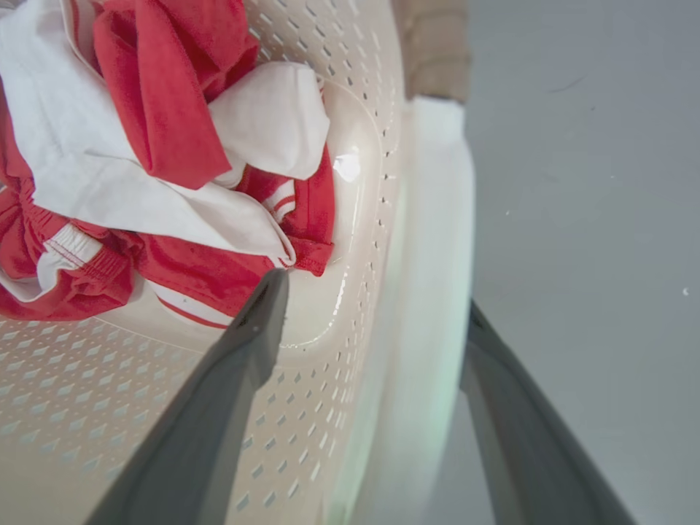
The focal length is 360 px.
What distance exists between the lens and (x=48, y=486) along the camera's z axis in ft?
0.525

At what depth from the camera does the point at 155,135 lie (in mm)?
152

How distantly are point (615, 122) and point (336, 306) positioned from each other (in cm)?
19.9

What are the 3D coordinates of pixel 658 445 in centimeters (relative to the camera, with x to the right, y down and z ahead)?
(20.3, 12.1, 22.7)

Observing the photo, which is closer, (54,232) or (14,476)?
(14,476)

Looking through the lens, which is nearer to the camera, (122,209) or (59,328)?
(122,209)

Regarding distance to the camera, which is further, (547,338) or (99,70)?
(547,338)

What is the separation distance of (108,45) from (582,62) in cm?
23.8

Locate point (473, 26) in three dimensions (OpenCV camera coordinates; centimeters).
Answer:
(6.9, -13.3, 19.8)

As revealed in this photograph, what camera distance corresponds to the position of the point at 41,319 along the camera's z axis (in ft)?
0.792

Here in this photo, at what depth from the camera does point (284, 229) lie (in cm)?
22.7

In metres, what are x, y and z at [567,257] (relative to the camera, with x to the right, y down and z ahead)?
(0.133, -0.003, 0.218)

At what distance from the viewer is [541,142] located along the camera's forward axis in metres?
0.206

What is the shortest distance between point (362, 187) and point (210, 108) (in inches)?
3.68

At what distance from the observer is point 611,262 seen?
0.703 ft

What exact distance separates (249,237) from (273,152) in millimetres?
51

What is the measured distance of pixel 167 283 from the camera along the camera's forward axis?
23.0 centimetres

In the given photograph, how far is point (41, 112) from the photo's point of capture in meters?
0.175

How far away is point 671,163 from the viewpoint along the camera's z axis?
19.7 cm

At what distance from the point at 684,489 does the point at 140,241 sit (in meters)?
0.395

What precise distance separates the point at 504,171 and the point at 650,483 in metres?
0.235
